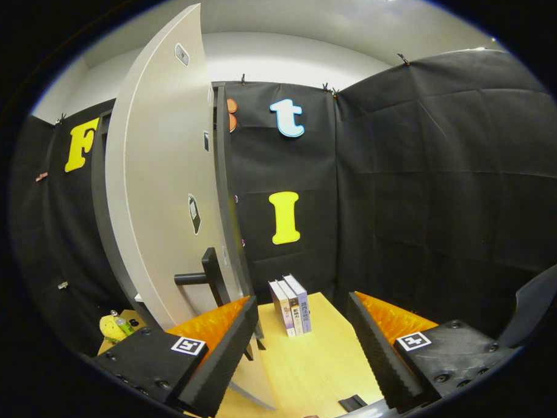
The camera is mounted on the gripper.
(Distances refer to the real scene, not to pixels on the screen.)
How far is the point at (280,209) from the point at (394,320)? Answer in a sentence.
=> In the real scene, the point at (280,209) and the point at (394,320) are separated by 987 mm, point to point.
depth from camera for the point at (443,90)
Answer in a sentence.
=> The camera is separated from the point at (443,90) by 474 mm.
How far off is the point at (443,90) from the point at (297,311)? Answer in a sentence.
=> The distance of the point at (297,311) from the point at (443,90) is about 1157 mm.
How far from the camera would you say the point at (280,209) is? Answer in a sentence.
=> The point at (280,209) appears at a camera distance of 1064 mm.
